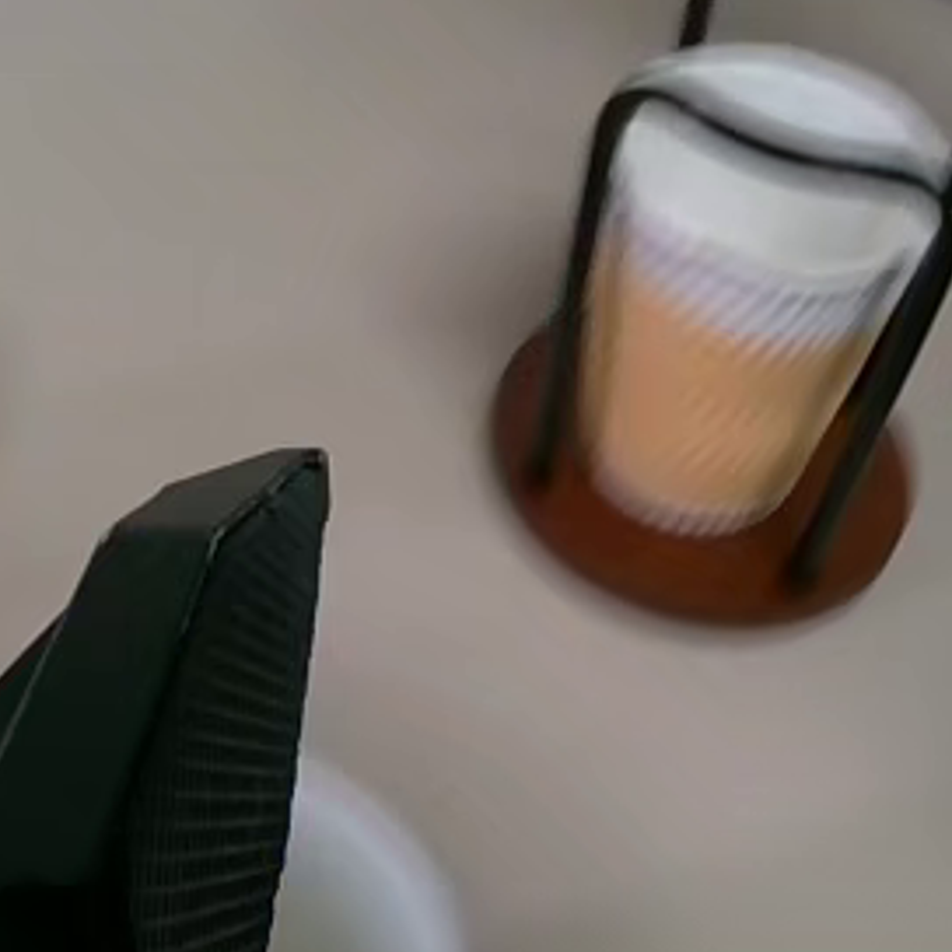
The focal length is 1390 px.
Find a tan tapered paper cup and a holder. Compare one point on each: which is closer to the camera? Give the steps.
Tan tapered paper cup: at (747, 274), depth ≈ 25.2 cm
Holder: at (796, 565), depth ≈ 30.2 cm
Depths: 25.2 < 30.2
Closer to the camera: tan tapered paper cup
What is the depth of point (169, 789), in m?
0.068
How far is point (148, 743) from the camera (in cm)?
6.6
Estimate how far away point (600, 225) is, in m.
0.267
